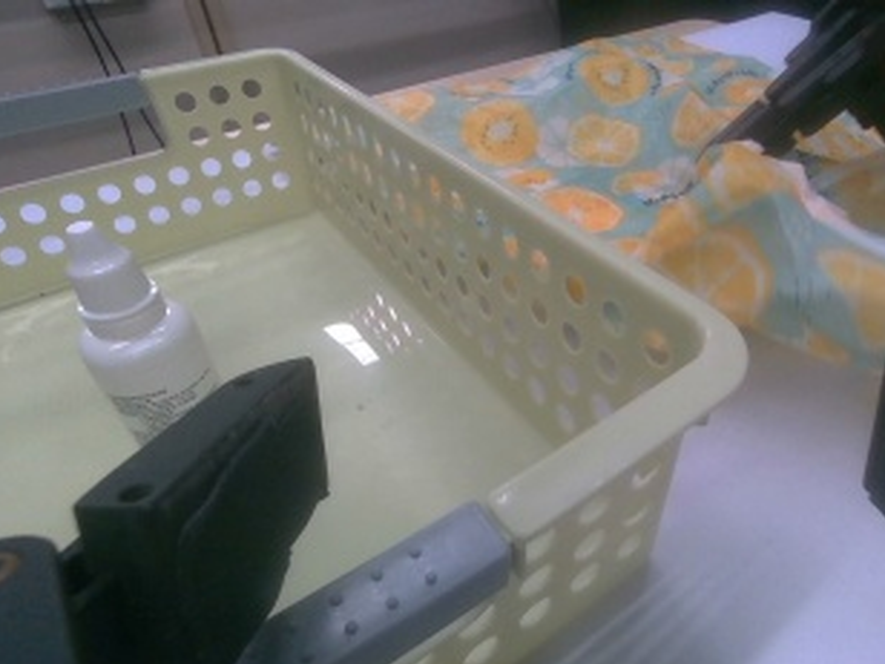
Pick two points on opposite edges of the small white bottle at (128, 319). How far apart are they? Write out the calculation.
True span ≈ 2.6 cm
Opposite edges: (82, 352), (162, 296)
Span in pixels = √((162 - 82)² + (352 - 296)²) = 98 px
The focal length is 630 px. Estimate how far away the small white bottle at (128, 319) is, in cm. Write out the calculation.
Depth = focal length · true span / span in pixels = 630 · 2.6 / 98 = 16.7 cm
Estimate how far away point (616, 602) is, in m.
0.174
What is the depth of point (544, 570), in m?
0.136
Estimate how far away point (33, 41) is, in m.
1.098
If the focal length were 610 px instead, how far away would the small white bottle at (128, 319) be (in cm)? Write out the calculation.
Depth = focal length · true span / span in pixels = 610 · 2.6 / 98 = 16.2 cm
